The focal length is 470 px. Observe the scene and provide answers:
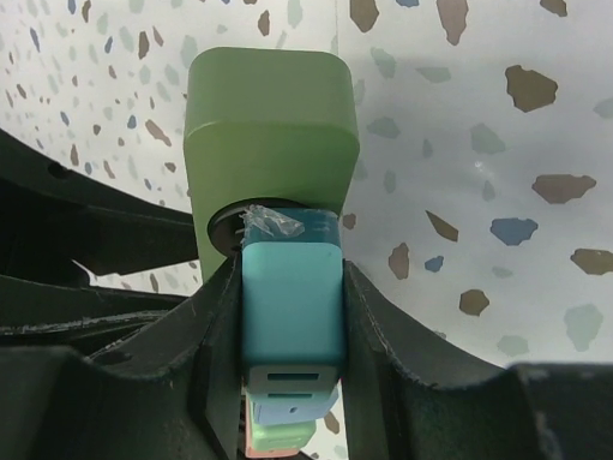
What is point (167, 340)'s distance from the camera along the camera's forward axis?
0.276 feet

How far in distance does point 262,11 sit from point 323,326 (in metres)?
0.181

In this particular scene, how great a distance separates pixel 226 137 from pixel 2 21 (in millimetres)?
466

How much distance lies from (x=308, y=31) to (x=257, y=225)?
133mm

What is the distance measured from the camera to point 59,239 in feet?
0.639

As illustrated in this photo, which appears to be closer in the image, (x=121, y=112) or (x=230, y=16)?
(x=230, y=16)

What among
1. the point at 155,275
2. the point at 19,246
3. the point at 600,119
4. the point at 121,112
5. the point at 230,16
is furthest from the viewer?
the point at 155,275

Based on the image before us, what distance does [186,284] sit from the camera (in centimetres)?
39.0

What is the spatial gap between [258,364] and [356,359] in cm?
3.1

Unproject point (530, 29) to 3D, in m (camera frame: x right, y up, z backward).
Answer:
(0.078, 0.070, -0.163)

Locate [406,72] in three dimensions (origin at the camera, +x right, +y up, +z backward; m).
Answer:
(0.042, 0.067, -0.199)

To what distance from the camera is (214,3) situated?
10.04 inches

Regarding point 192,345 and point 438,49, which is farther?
point 438,49

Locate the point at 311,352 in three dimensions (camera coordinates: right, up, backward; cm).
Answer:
(0.1, -3.0, -11.6)

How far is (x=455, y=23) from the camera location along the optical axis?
178 millimetres

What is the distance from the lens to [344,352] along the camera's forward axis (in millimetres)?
116

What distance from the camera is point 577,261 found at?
182 millimetres

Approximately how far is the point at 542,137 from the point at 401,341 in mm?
126

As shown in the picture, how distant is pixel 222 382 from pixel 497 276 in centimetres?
15.1

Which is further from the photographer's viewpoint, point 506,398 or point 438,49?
point 438,49

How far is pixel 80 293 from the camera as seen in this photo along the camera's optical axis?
161 mm

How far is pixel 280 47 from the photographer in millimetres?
237

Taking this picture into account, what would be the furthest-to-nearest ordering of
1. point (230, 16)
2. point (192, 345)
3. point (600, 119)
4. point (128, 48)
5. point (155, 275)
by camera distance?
point (155, 275) → point (128, 48) → point (230, 16) → point (600, 119) → point (192, 345)
